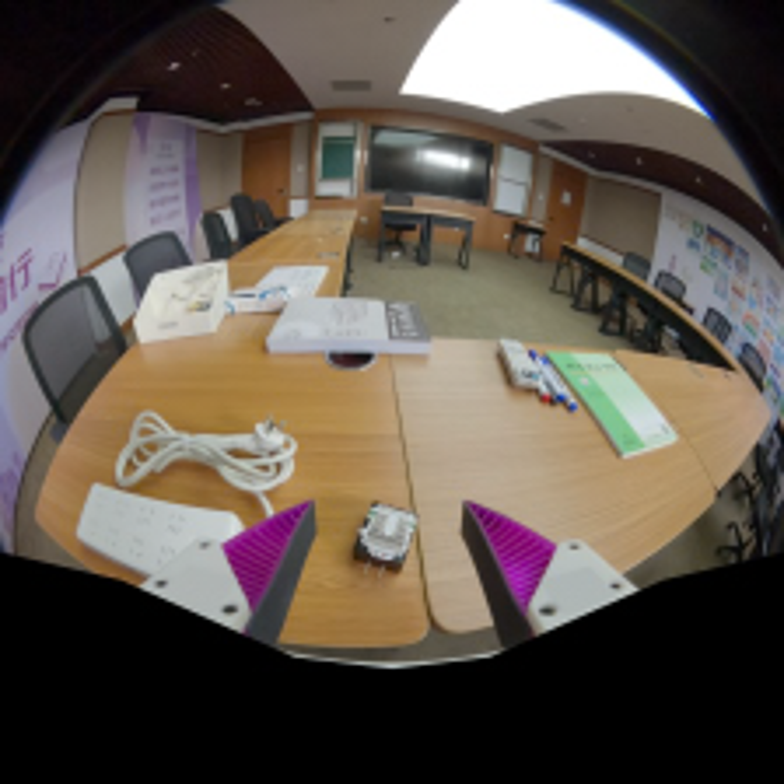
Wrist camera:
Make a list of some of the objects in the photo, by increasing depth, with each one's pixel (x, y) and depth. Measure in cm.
1. small black electronic component: [386, 533], 24.2 cm
2. green book: [628, 418], 41.5 cm
3. white power strip: [516, 358], 50.6 cm
4. white box: [190, 299], 53.4 cm
5. thick white book: [306, 323], 54.1 cm
6. black mesh chair: [218, 239], 157.6 cm
7. black mesh chair: [243, 211], 200.3 cm
8. black mesh chair: [264, 211], 250.8 cm
9. black mesh chair: [614, 306], 265.7 cm
10. black desk: [428, 218], 332.3 cm
11. wooden door: [267, 152], 383.2 cm
12. black mesh chair: [400, 229], 387.8 cm
13. green chalkboard: [337, 152], 401.7 cm
14. large black display screen: [442, 166], 430.7 cm
15. whiteboard: [509, 197], 472.2 cm
16. wooden door: [565, 211], 492.2 cm

